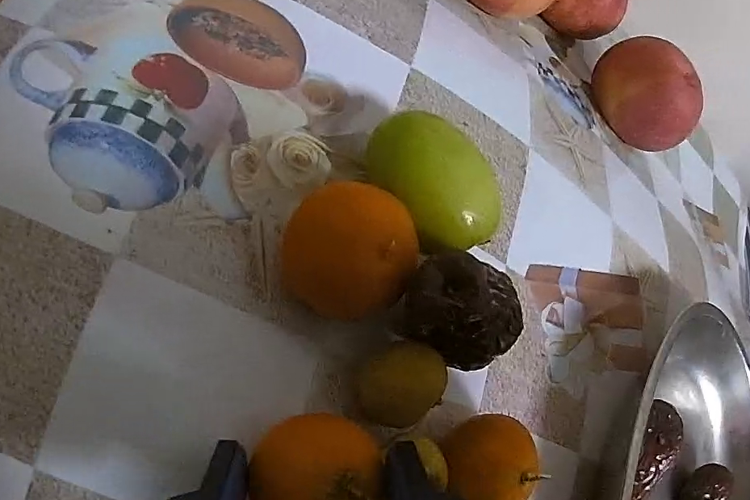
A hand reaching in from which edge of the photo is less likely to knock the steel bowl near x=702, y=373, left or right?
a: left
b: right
a
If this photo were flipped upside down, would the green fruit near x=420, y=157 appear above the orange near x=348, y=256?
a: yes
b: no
b
